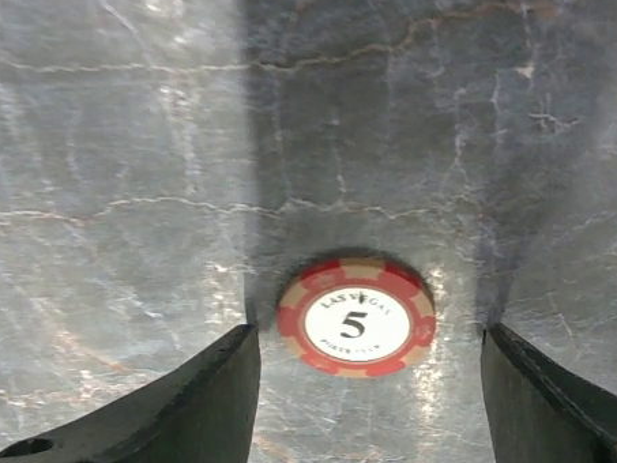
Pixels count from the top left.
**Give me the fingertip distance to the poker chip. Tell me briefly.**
Approximately 1.0 cm.

